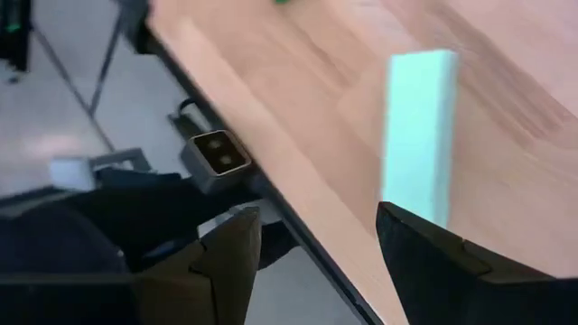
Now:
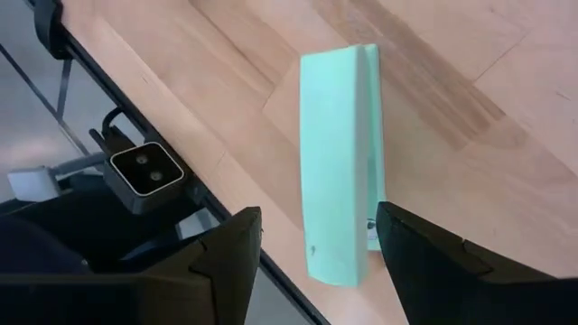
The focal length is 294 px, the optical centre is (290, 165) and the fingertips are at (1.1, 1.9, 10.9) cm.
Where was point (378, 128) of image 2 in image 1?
[451, 127]
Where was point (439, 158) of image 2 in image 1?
[506, 155]
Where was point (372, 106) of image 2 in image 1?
[449, 106]
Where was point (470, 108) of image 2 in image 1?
[540, 113]
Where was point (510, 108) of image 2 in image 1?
out of view
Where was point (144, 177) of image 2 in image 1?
[216, 159]
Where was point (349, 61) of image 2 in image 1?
[435, 65]
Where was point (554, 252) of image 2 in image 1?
out of view
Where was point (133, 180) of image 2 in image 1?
[209, 160]
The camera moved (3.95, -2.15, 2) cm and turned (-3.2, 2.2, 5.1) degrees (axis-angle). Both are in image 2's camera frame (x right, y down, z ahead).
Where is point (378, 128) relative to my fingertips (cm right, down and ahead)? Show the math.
In image 1: (451, 127)
Lens distortion: small
Corrected for the turn = (451, 127) rotated by (3.2, -2.2, -5.1) degrees = (433, 98)
Parallax in x = 433 − 378 = 55 px
Pixels from centre = 433 − 290 = 143 px
Depth = (focal length × move right − pixels from centre × move ahead) / parallax = (294 × 3.95 − 143 × 2) / 55 = (1161.3 − 286) / 55 = 875.3 / 55 = 15.9 cm
Right of the camera = (x − centre x) × depth / focal length = (378 − 290) × 15.9 / 294 = 4.8 cm
Down from the camera = (y − centre y) × depth / focal length = (128 − 165) × 15.9 / 294 = -2.0 cm
From the fingertips = (right, down, depth) − fingertips = (4.8, -2.0, 15.9) − (1.1, 1.9, 10.9) = (3.7, -3.9, 5.0) cm
Is that point where the fingertips would close? no
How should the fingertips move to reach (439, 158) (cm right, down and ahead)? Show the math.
In image 1: (506, 155)
Lens distortion: small
Corrected for the turn = (506, 155) rotated by (3.2, -2.2, -5.1) degrees = (488, 121)
Parallax in x = 488 − 439 = 49 px
Pixels from centre = 488 − 290 = 198 px
Depth = (focal length × move right − pixels from centre × move ahead) / parallax = (294 × 3.95 − 198 × 2) / 49 = (1161.3 − 396) / 49 = 765.3 / 49 = 15.6 cm
Right of the camera = (x − centre x) × depth / focal length = (439 − 290) × 15.6 / 294 = 7.9 cm
Down from the camera = (y − centre y) × depth / focal length = (158 − 165) × 15.6 / 294 = -0.4 cm
From the fingertips = (right, down, depth) − fingertips = (7.9, -0.4, 15.6) − (1.1, 1.9, 10.9) = (6.8, -2.3, 4.7) cm
Is that point where the fingertips would close? no
